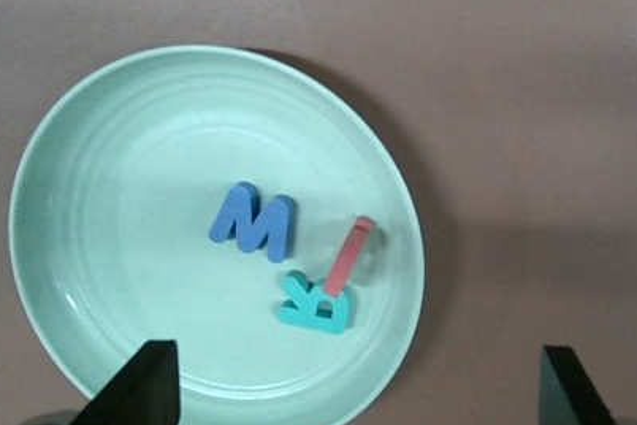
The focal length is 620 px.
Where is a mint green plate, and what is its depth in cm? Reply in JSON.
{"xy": [78, 184], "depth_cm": 30.2}
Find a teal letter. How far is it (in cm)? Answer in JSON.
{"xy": [316, 306], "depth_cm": 29.8}
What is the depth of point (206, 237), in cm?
30.7
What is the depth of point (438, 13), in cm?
27.9
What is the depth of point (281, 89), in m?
0.279
